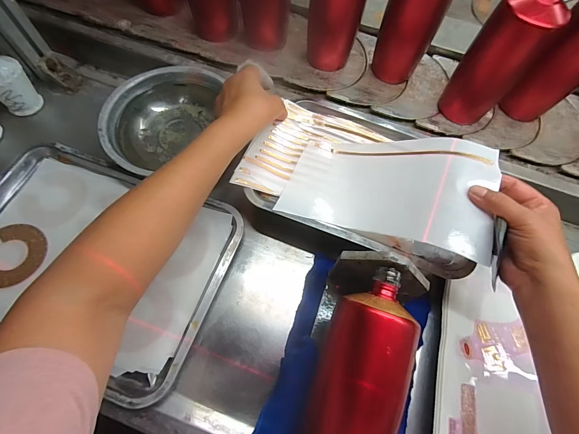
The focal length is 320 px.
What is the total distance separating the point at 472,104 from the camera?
49.1 centimetres

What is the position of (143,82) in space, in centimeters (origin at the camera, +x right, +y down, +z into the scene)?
(-22.4, -20.7, 48.7)

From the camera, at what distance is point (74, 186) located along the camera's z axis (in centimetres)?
45.4

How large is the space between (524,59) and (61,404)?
1.940 feet

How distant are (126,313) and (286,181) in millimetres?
243

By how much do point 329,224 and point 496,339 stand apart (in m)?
0.25

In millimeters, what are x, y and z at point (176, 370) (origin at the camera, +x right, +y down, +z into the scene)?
(-125, 171, 352)

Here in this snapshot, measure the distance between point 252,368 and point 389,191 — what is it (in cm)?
26.9

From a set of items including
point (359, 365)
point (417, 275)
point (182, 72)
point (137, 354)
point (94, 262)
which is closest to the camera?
point (94, 262)

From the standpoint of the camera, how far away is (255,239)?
1.463 feet

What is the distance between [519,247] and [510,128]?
0.31m

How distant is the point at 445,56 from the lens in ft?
1.90

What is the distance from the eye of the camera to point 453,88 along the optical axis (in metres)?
0.49

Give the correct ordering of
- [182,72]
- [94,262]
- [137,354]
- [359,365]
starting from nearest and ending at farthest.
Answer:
[94,262] → [359,365] → [137,354] → [182,72]

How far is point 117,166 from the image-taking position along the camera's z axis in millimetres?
422

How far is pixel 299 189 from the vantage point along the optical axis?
415 millimetres

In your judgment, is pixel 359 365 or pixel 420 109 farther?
pixel 420 109

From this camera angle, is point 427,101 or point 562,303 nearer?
point 562,303

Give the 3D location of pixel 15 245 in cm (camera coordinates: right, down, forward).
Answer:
(-36.2, 3.8, 41.8)

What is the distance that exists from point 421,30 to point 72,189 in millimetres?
562

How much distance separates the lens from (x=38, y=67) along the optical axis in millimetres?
512

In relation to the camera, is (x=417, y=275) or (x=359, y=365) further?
(x=417, y=275)

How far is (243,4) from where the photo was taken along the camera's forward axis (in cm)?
51.4
